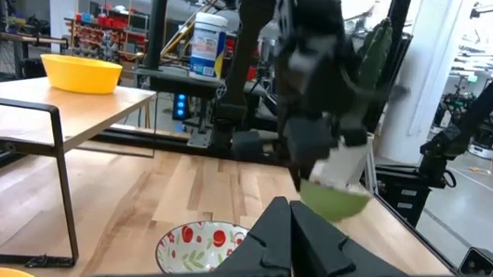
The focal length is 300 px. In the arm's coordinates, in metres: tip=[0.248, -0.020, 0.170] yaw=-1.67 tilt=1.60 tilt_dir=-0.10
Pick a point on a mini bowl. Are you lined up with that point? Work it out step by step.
Mini bowl: at (194, 246)
Spot straight below the gripper: below the image
Error right in the image: about -0.061 m
Error up in the image: about 0.192 m
Image right, in the arm's axes = (cos(yaw), sin(yaw)) = (cos(-1.67), sin(-1.67)) = (-0.099, -0.995)
Image up, in the arm's axes = (-sin(yaw), cos(yaw)) = (0.995, -0.099)
Move = error right * image right + error up * image up = -0.061 * (-0.099, -0.995) + 0.192 * (0.995, -0.099) = (0.197, 0.042) m
Target = tip + move = (0.248, -0.020) + (0.197, 0.042) = (0.445, 0.022) m
Length of the move = sqrt(0.197^2 + 0.042^2) = 0.201 m
Lined up (within 0.02 m)? 0.201 >= 0.02, so no
